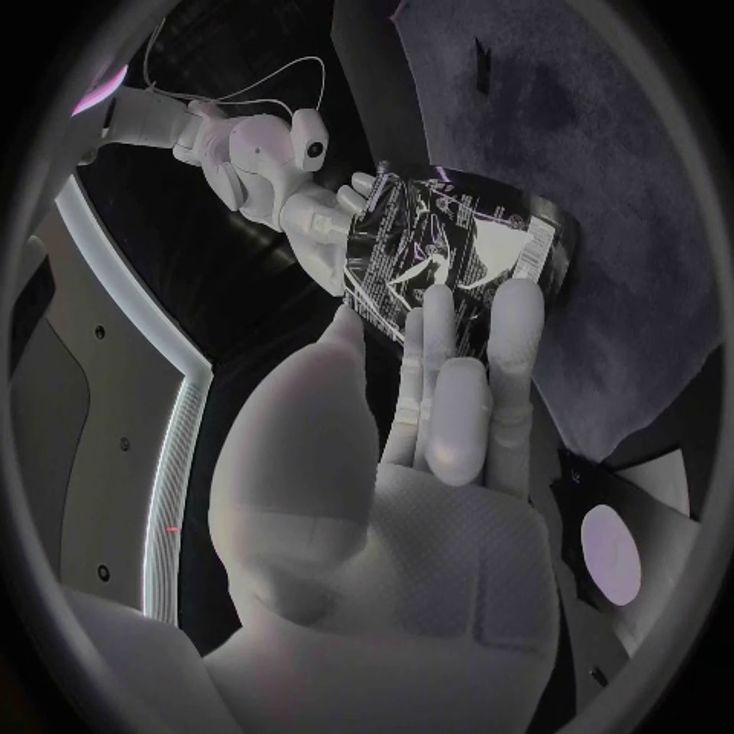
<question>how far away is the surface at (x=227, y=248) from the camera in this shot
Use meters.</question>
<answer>0.922</answer>
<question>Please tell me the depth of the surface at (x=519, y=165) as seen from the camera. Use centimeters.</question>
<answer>10.0</answer>
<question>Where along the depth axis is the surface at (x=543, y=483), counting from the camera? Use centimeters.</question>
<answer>19.0</answer>
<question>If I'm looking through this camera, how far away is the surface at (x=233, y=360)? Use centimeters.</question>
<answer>122.3</answer>
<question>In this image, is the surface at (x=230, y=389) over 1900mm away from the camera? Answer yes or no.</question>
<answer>no</answer>
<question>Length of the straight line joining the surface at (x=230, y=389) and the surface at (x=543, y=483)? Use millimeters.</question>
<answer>1440</answer>
